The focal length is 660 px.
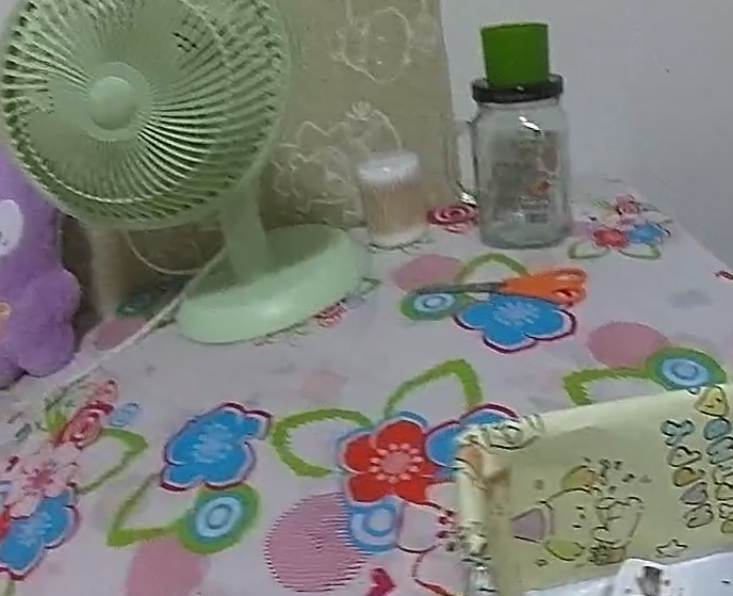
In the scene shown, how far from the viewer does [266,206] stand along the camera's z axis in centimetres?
64.9

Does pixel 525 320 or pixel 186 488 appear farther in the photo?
pixel 525 320

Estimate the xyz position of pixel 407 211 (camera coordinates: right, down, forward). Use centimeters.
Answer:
(3.4, -7.7, 58.6)

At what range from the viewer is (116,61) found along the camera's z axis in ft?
1.202

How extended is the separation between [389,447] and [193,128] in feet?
0.761

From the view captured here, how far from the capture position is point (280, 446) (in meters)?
0.384

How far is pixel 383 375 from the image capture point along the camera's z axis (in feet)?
1.381

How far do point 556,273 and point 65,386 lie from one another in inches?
16.54

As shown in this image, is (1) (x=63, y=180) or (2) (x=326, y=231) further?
(2) (x=326, y=231)

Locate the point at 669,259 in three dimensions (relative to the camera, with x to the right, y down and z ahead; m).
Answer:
(0.235, -0.039, 0.482)

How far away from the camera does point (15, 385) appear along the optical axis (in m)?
0.571

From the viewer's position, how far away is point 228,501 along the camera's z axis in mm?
353

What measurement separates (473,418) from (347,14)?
40.6 centimetres

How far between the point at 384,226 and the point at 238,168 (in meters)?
0.191

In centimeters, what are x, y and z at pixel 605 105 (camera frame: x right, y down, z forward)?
(22.9, -21.0, 62.9)

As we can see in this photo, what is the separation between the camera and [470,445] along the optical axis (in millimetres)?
201

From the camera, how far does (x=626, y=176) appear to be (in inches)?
26.13

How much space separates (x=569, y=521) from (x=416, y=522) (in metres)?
0.103

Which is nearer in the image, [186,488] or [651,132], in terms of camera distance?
[186,488]

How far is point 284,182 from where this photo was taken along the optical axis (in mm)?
641

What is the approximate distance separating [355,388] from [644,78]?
1.484ft

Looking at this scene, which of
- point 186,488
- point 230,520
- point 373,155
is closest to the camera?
point 230,520

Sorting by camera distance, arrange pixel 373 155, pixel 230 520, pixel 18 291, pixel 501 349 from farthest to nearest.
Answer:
1. pixel 373 155
2. pixel 18 291
3. pixel 501 349
4. pixel 230 520
